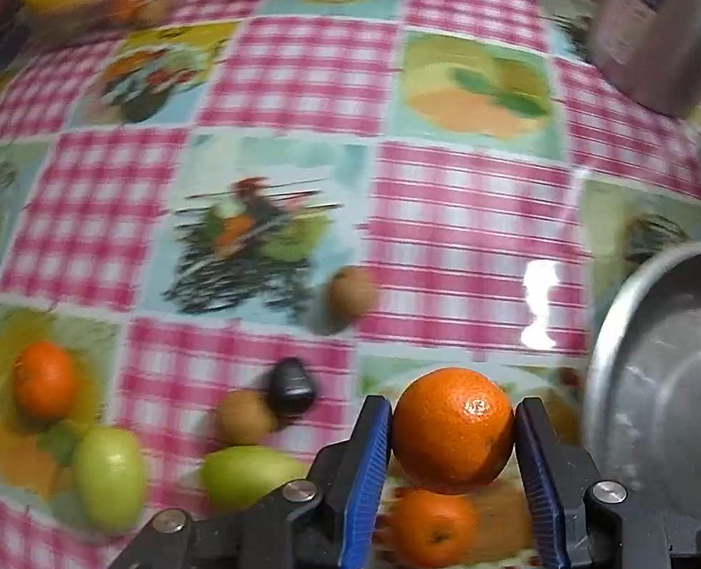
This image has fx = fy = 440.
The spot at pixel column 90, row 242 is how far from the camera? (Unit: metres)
0.233 metres

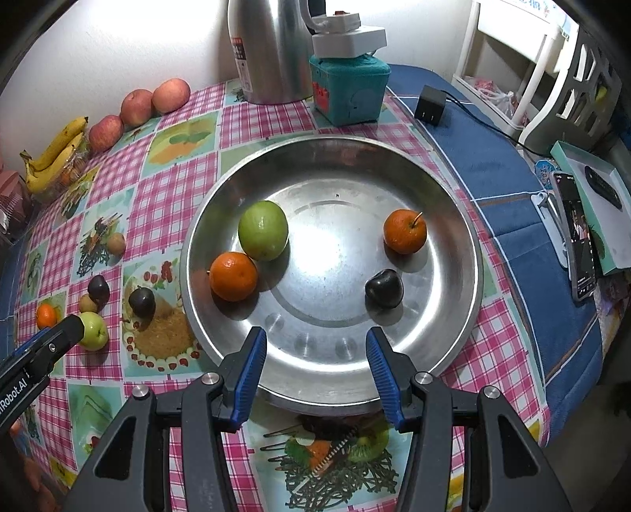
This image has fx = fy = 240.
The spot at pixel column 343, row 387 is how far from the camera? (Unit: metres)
0.142 metres

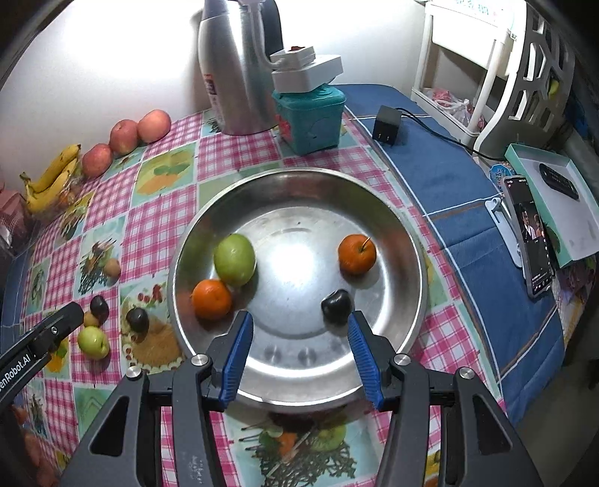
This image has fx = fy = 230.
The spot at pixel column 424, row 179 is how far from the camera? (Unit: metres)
0.266 metres

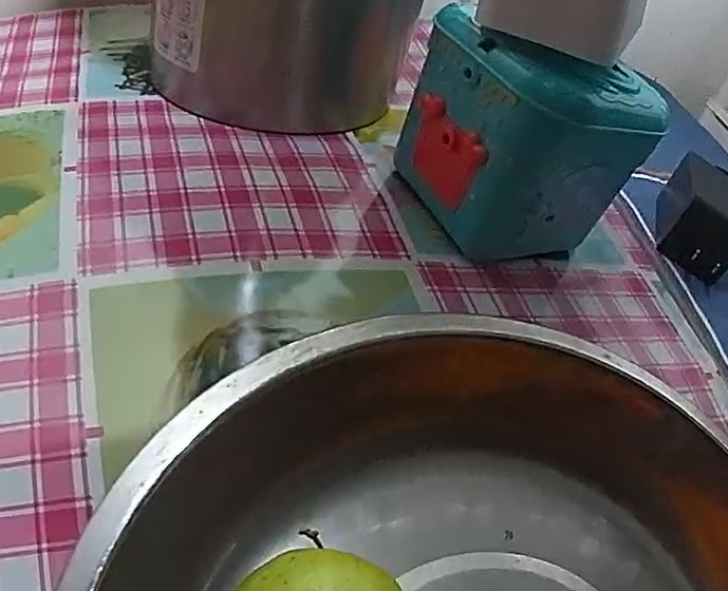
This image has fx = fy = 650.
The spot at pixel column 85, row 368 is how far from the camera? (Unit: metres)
0.178 metres

